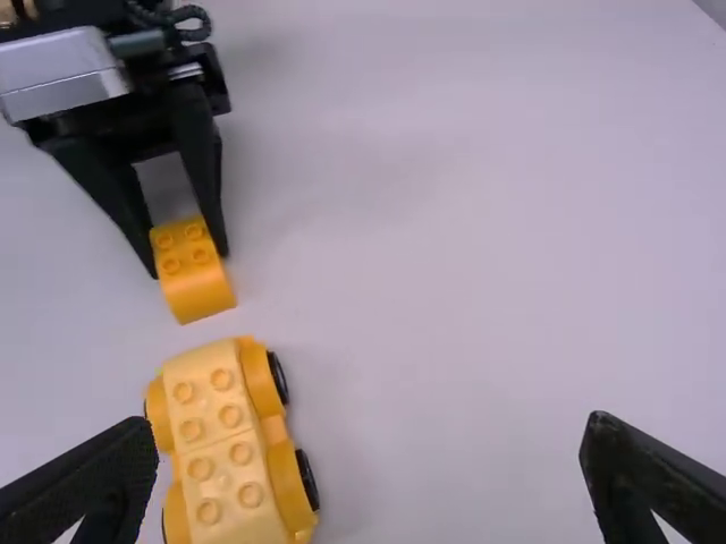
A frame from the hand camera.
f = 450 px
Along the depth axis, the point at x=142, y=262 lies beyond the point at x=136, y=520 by 14.7 centimetres.
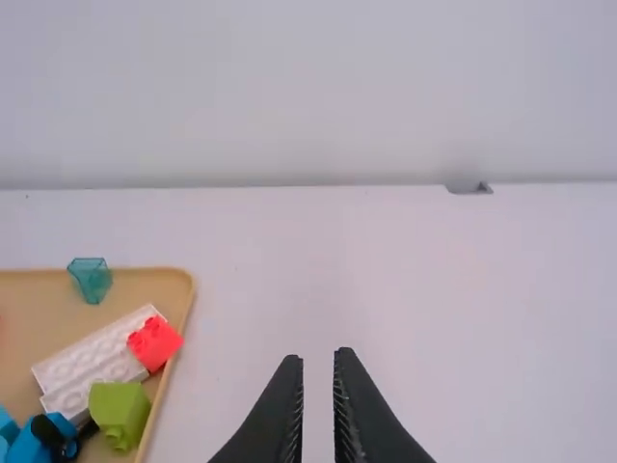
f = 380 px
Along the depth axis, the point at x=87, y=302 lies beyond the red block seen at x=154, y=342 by 6.7 centimetres.
